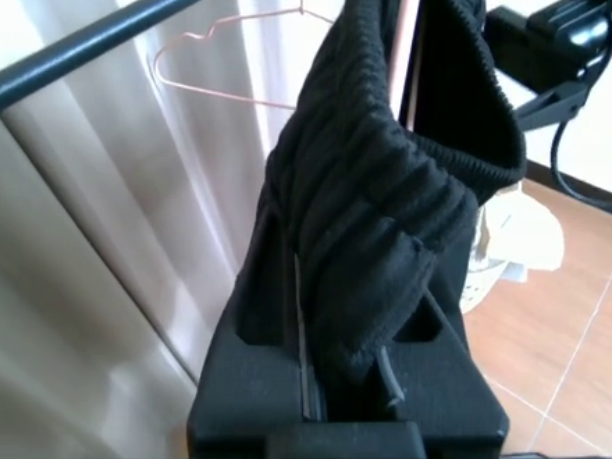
What depth would a depth sensor at the camera report for the point at (134,77)?
a) 19.2 centimeters
b) 63.1 centimeters
c) 34.8 centimeters
Answer: b
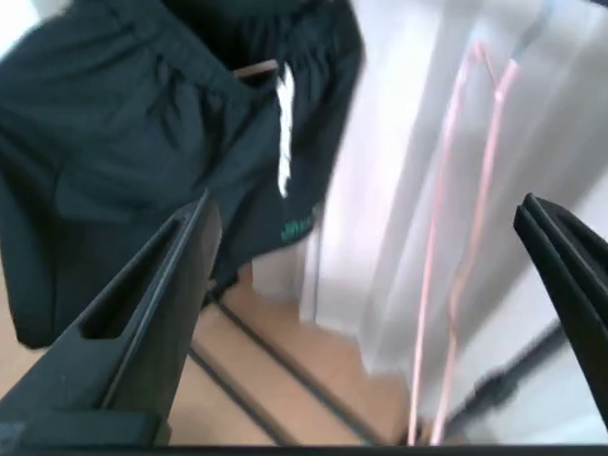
What depth would a depth sensor at the camera report for the point at (392,343)?
a) 104.7 centimeters
b) 210.6 centimeters
Answer: a
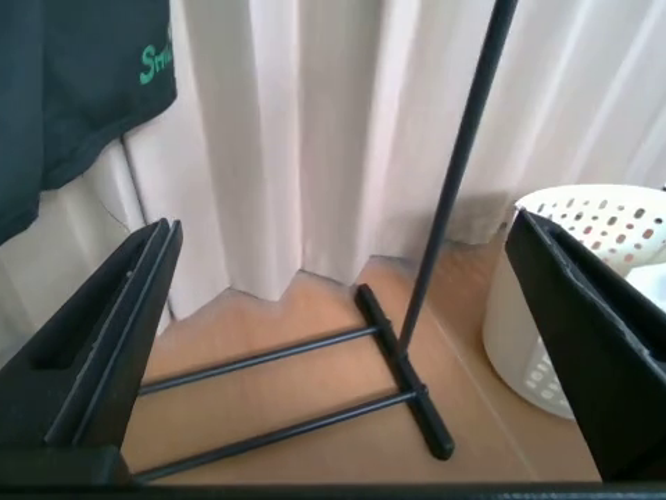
What depth would a depth sensor at the camera report for the point at (461,42)?
a) 79.7 centimeters
b) 44.2 centimeters
c) 24.5 centimeters
Answer: a
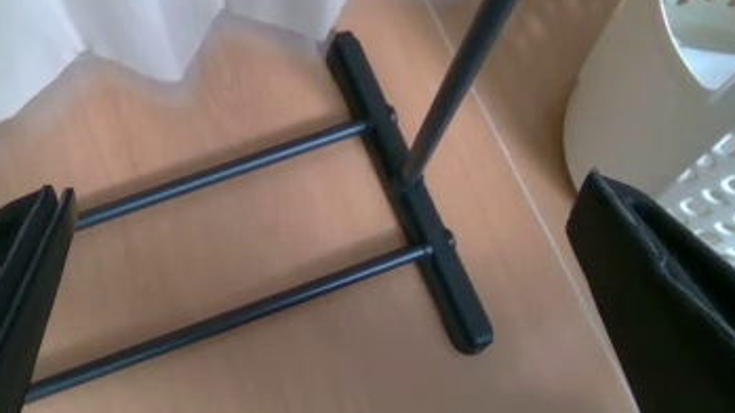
What depth would a depth sensor at the camera report for the point at (316,336)?
a) 153.3 centimeters
b) 74.4 centimeters
c) 17.5 centimeters
d) 36.1 centimeters
Answer: b
